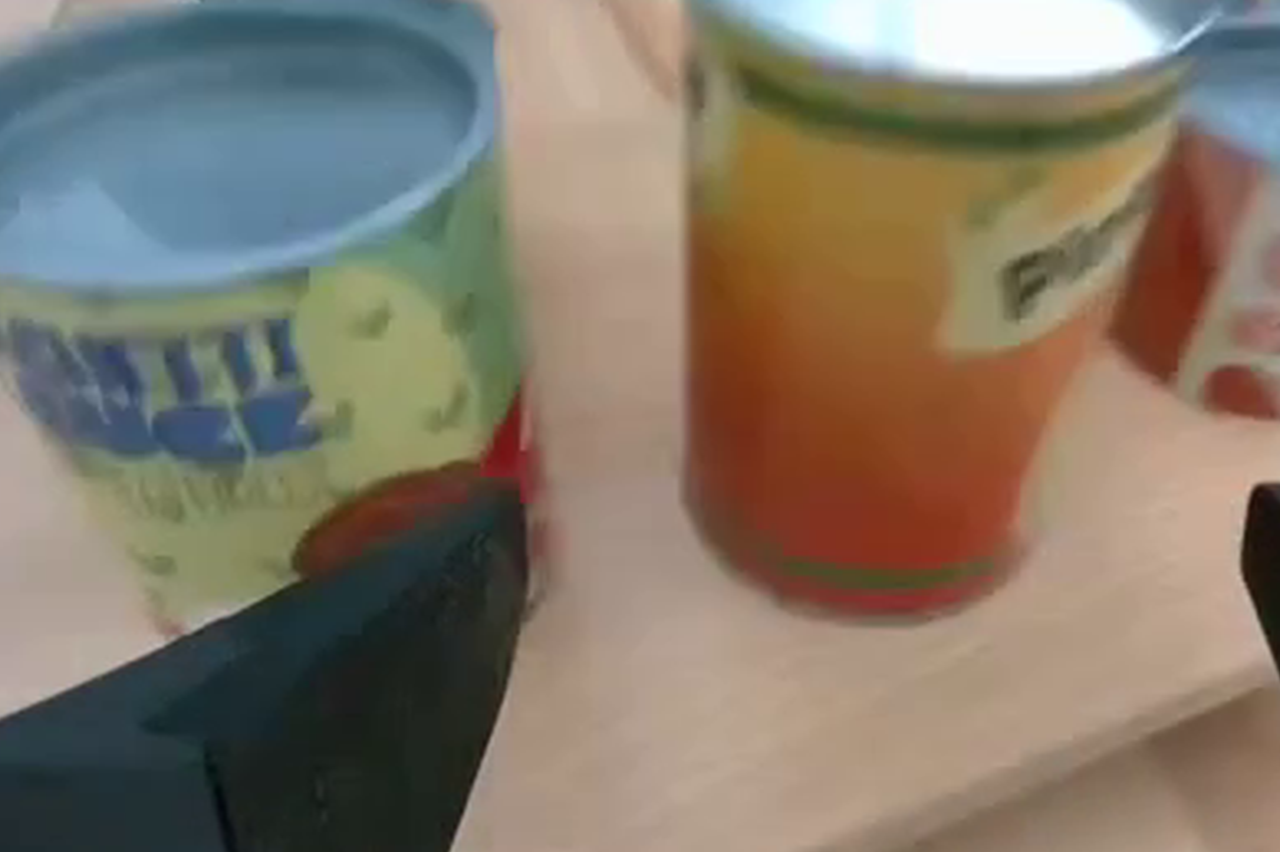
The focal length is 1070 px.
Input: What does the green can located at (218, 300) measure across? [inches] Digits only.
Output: 2.4
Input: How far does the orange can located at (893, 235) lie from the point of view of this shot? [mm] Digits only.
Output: 122
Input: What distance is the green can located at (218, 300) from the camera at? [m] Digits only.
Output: 0.103
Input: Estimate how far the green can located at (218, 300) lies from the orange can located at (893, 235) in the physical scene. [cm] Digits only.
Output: 7.0
